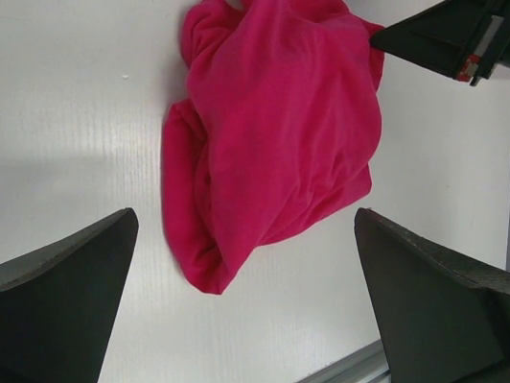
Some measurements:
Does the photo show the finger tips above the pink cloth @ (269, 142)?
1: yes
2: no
2

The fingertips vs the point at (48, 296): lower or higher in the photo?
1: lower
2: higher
2

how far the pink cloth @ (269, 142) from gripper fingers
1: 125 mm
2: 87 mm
1

